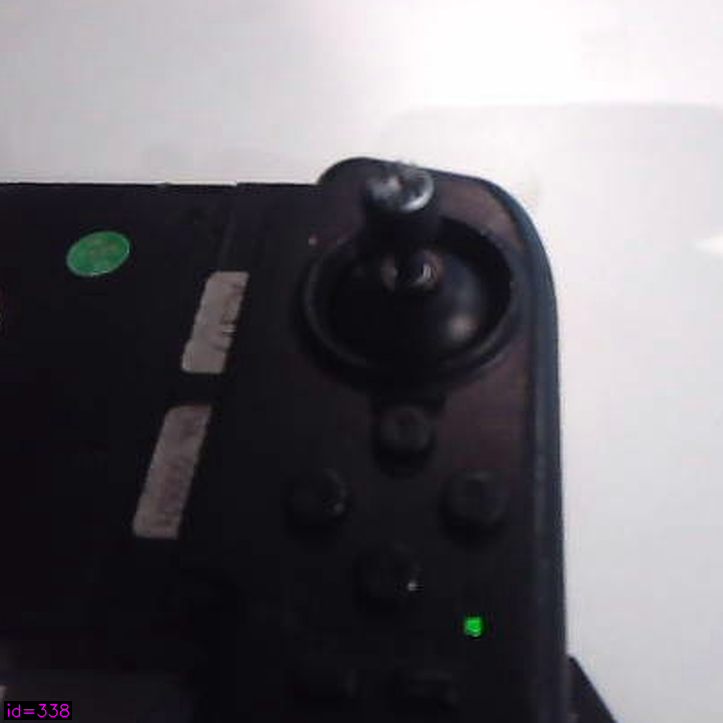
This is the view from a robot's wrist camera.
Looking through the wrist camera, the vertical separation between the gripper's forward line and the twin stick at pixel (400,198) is 5cm up.
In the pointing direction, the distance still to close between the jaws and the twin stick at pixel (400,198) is 3cm.
